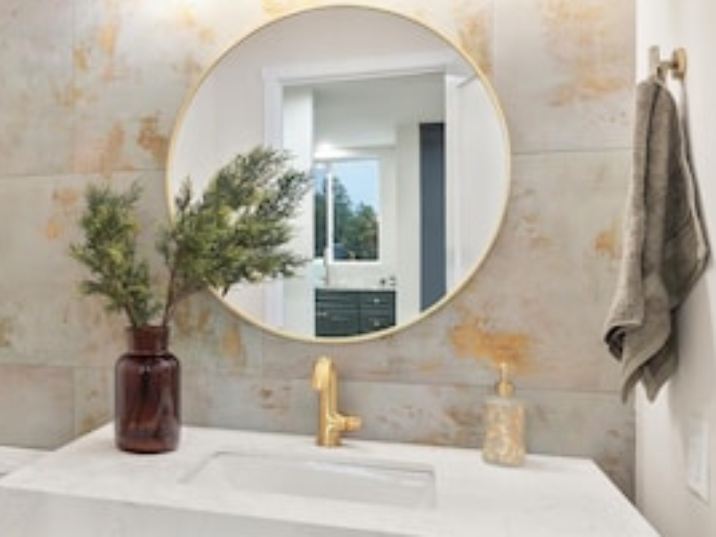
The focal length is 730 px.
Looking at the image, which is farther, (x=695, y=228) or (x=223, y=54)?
(x=223, y=54)

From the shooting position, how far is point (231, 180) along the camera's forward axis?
1704 millimetres

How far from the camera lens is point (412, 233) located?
1810mm

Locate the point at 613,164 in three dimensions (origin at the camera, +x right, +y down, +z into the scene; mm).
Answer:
(527, -228, 1793)

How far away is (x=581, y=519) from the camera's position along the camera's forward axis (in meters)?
1.35

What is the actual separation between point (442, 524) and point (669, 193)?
26.1 inches

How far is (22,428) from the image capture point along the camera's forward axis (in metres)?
1.91

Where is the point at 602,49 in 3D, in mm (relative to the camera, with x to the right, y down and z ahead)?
(503, -480, 1787)

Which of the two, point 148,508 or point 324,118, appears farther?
point 324,118

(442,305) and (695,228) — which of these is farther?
(442,305)

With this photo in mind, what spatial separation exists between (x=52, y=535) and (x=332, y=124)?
113cm

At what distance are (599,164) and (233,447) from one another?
1033 millimetres

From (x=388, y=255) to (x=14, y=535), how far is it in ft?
3.42

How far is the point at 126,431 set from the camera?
157 centimetres

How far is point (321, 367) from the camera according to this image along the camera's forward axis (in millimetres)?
1731

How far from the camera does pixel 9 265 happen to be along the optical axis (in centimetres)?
192

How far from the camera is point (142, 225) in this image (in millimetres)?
1879

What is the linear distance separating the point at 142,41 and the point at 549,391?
132 cm

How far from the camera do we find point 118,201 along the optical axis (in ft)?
5.63

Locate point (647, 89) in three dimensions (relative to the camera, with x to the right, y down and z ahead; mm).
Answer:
(458, -299, 1382)

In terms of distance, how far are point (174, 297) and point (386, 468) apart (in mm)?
642
